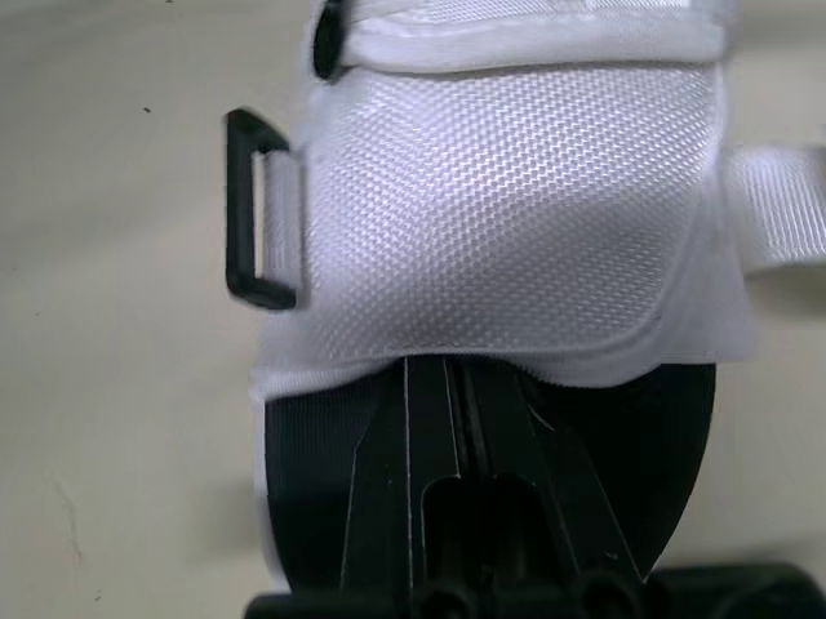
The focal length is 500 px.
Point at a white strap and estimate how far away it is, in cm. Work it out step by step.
Pixel: (776, 181)
Opposite edges: (776, 147), (776, 266)
Apparent size = 266 - 147 = 119 px
Real size: about 2.5 cm
Distance from the camera = focal length * real size / apparent size = 500 * 2.5 / 119 = 10.5 cm
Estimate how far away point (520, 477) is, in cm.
6.1
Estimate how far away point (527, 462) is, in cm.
6.3
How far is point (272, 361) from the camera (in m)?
0.093
